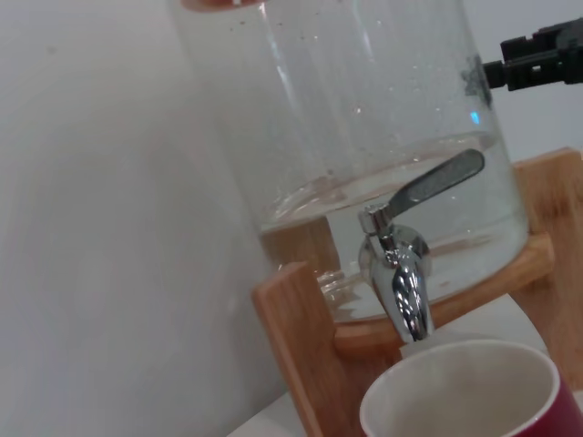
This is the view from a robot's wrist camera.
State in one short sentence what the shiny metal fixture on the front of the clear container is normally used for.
It is normally used to let liquid out of the container in a controlled way.
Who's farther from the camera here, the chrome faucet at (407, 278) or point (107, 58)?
Point (107, 58).
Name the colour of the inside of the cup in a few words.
White or off-white.
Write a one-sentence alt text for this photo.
A tilted view of a clear drink dispenser with a metal tap on a wooden stand, with a cup below the spout.
